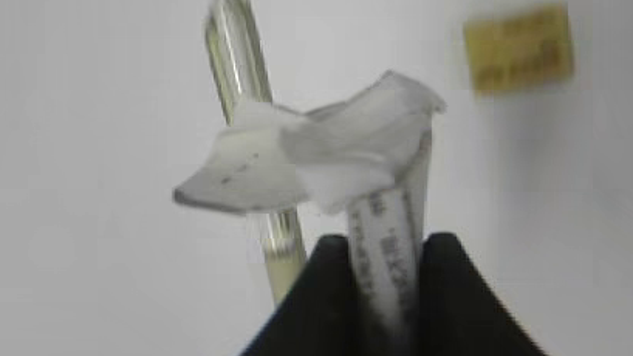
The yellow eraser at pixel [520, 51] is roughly 1 inch across.
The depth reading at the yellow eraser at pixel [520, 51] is 10 inches.
